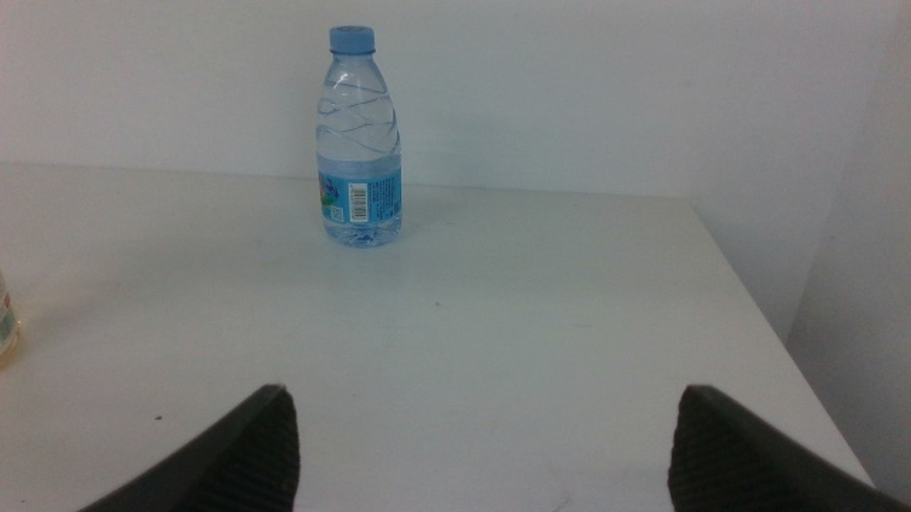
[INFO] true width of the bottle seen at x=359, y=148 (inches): 2.4
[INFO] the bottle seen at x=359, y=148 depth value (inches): 19.1
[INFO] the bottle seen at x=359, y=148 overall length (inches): 6.6
